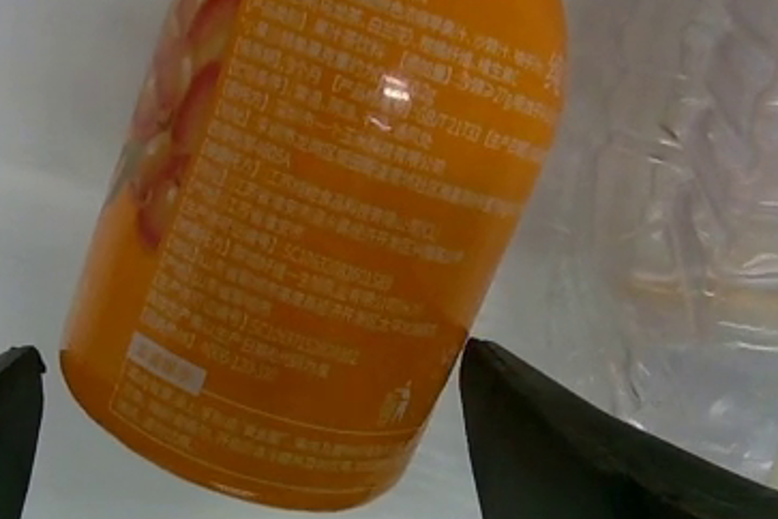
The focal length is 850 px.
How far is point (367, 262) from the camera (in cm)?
11.2
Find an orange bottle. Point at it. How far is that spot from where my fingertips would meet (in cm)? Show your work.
Where the fingertips would meet: at (250, 362), depth ≈ 14.9 cm
Orange bottle: at (350, 101), depth ≈ 10.7 cm
Ahead = object depth - fingertip depth = 10.7 - 14.9 = -4.2 cm
Right of the fingertips ≈ 1.4 cm
Down from the fingertips ≈ -3.8 cm
Straight-line distance = √(ahead² + right² + down²) = √((-4.2)² + 1.4² + (-3.8)²) = 5.8 cm
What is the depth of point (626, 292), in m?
0.178
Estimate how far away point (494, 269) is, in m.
0.124
